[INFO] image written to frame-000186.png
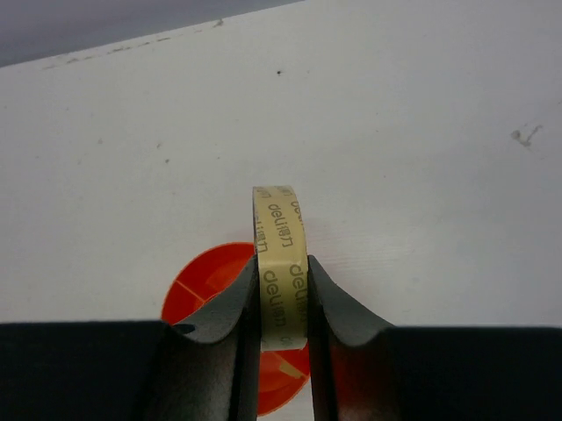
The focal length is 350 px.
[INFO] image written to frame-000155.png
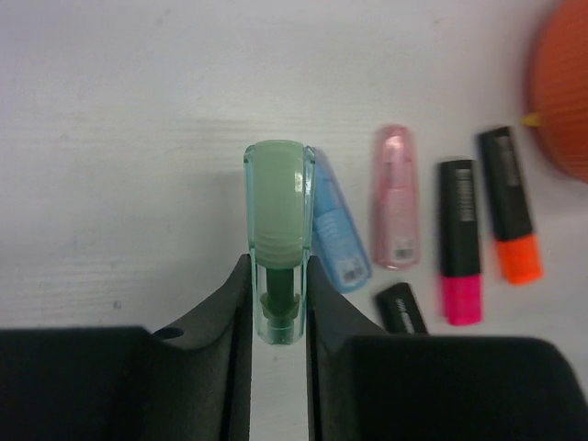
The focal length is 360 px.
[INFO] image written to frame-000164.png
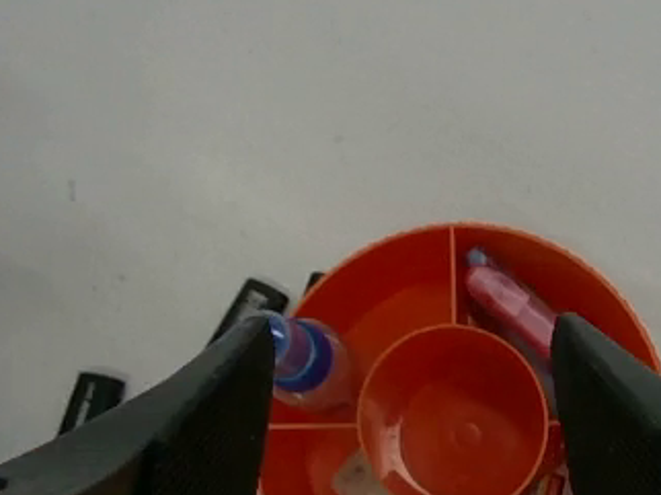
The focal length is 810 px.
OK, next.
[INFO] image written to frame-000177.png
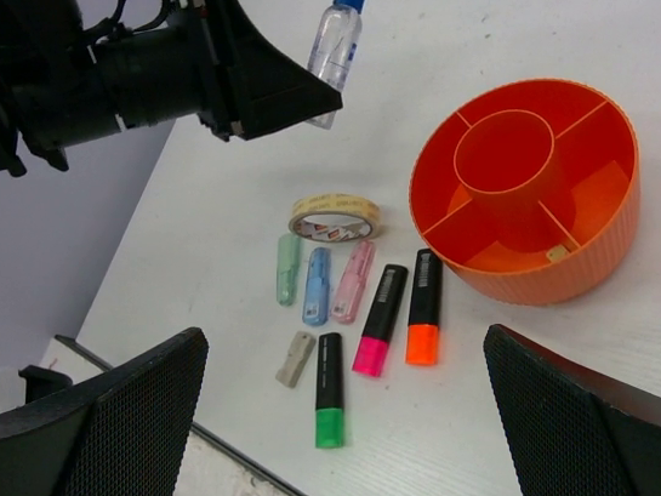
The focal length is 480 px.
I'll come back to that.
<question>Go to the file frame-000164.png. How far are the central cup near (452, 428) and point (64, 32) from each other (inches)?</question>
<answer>~13.0in</answer>
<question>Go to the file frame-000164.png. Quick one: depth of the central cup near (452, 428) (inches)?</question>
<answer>~12.2in</answer>
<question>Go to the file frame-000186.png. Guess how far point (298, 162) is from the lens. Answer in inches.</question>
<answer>~16.9in</answer>
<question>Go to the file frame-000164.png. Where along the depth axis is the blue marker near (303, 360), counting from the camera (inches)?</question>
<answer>~10.0in</answer>
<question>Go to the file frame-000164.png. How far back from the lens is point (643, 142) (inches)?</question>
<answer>~15.4in</answer>
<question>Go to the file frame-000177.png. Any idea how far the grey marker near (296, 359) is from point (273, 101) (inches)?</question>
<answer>~10.1in</answer>
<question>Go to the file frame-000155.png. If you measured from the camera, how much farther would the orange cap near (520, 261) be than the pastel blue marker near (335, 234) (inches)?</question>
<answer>~1.5in</answer>
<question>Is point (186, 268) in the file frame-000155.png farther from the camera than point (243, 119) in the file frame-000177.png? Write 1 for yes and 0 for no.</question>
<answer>0</answer>
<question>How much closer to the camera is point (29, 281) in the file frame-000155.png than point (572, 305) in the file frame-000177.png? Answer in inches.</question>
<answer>7.0in</answer>
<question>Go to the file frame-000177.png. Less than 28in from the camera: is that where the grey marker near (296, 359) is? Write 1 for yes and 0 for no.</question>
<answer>1</answer>
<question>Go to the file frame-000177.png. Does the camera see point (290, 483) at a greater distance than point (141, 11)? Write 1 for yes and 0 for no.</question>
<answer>0</answer>
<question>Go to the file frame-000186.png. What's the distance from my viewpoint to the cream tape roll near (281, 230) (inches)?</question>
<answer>~5.1in</answer>
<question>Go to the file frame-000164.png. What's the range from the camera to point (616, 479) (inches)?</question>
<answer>~4.0in</answer>
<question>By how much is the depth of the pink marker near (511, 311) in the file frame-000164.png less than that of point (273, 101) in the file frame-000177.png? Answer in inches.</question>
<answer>2.0in</answer>
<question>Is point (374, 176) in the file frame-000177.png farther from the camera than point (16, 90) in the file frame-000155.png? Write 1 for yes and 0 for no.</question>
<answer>1</answer>
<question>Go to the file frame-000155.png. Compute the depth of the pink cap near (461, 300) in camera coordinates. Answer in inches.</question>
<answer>~8.9in</answer>
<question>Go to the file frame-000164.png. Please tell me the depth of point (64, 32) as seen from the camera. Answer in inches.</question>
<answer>~19.1in</answer>
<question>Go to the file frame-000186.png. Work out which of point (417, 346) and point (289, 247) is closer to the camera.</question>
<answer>point (417, 346)</answer>
